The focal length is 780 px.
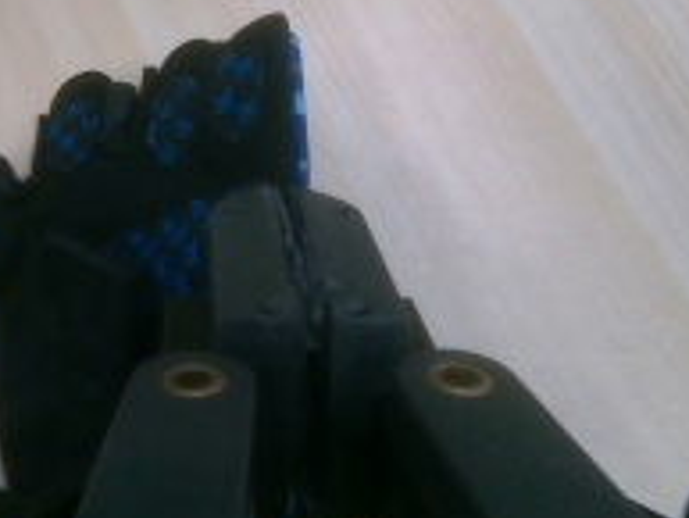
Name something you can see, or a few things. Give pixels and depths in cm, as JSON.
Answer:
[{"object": "glove", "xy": [141, 155], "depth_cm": 15.9}]

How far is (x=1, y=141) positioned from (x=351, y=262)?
0.374 feet

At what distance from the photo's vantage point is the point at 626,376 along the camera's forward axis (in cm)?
16.3

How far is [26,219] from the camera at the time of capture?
154 millimetres

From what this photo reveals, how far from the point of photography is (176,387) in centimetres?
7.1

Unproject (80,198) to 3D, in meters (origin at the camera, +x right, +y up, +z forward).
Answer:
(-0.055, 0.013, 0.156)

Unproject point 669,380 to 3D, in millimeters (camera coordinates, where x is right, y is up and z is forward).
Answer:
(61, -23, 163)

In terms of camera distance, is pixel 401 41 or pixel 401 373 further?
pixel 401 41

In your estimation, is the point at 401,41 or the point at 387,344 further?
the point at 401,41

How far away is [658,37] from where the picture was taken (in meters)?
0.185

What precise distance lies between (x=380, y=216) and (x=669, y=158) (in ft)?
0.204

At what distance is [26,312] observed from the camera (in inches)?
5.63

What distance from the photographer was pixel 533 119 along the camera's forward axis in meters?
0.178

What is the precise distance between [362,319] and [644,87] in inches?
5.00

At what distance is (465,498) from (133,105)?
0.127 m

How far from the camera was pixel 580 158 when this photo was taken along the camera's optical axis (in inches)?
6.91

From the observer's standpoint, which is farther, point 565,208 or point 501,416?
point 565,208

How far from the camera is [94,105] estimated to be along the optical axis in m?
0.162
